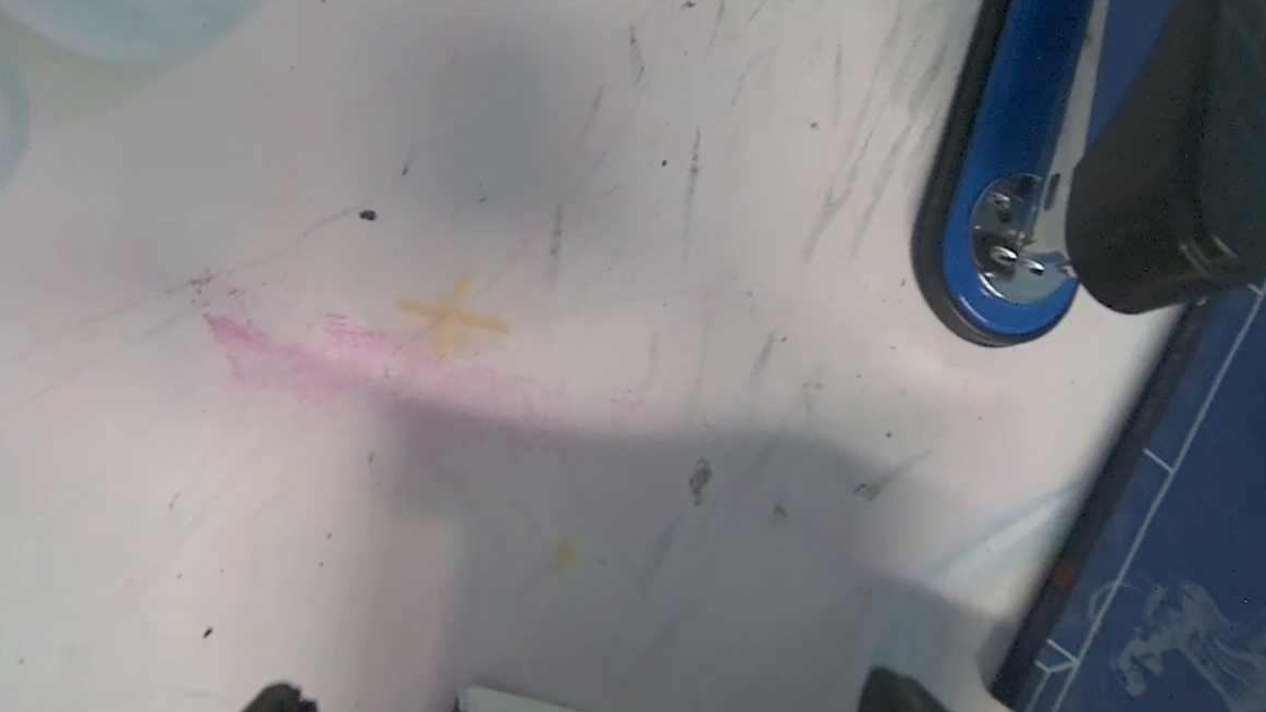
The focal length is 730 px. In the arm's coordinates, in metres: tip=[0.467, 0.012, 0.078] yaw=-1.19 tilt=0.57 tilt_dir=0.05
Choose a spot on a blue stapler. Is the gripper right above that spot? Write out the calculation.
Blue stapler: at (1129, 182)
Spot straight below the gripper: (527, 543)
Error right in the picture: about 0.099 m
Error up in the picture: about 0.068 m
Picture right, in the arm's axes = (cos(yaw), sin(yaw)) = (cos(-1.19), sin(-1.19)) = (0.372, -0.928)
Picture up, in the arm's axes = (-sin(yaw), cos(yaw)) = (0.928, 0.372)
Move = error right * picture right + error up * picture up = 0.099 * (0.372, -0.928) + 0.068 * (0.928, 0.372) = (0.100, -0.067) m
New position = tip + move = (0.467, 0.012) + (0.100, -0.067) = (0.567, -0.055) m
Length of the move = sqrt(0.100^2 + (-0.067)^2) = 0.120 m
Lined up (within 0.02 m)? 0.120 >= 0.02, so no
